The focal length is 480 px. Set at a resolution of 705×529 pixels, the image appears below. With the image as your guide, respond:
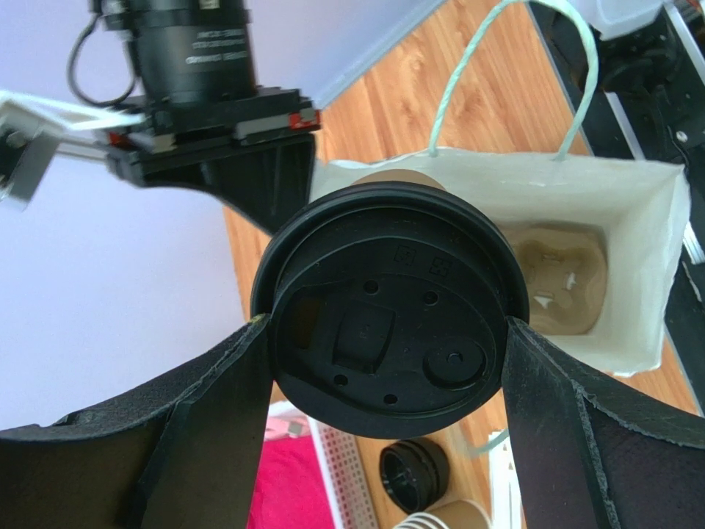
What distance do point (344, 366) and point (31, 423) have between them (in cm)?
71.2

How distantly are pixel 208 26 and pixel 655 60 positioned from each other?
376 mm

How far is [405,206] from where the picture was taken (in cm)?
13.6

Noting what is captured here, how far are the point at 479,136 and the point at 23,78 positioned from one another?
0.646 m

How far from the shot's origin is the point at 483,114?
23.74 inches

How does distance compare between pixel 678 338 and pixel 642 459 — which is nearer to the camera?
pixel 642 459

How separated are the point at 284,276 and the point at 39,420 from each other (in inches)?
28.06

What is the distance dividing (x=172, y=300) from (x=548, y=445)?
87.0cm

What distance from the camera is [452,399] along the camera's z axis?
0.148m

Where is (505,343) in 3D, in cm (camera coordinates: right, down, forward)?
(4.6, 2.4, 14.0)

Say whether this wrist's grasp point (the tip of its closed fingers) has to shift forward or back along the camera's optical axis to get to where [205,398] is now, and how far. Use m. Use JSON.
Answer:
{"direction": "back", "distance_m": 0.057}

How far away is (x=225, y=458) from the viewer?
0.337 ft

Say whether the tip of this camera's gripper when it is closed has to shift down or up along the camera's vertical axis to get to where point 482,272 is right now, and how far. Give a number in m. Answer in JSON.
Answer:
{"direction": "up", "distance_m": 0.018}

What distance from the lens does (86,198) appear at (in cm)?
85.3

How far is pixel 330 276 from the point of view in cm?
13.3

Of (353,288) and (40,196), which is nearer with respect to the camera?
(353,288)

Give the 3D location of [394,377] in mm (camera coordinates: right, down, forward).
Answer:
(13, 35, 146)

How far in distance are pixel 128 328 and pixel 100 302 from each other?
0.191 ft

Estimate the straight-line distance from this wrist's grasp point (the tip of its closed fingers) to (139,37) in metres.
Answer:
0.184

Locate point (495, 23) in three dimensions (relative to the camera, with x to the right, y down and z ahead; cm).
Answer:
(18.3, -30.7, 59.5)

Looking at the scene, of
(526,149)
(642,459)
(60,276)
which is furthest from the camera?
(60,276)

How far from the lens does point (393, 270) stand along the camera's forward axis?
13.1 centimetres

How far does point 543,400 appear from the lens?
0.340 feet

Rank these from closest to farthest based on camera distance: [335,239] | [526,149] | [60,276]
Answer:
1. [335,239]
2. [526,149]
3. [60,276]

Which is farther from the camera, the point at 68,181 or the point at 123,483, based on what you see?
the point at 68,181

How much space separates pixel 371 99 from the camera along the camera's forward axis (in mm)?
745

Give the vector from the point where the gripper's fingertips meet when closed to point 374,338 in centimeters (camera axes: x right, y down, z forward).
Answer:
(-0.5, 0.2, -0.6)
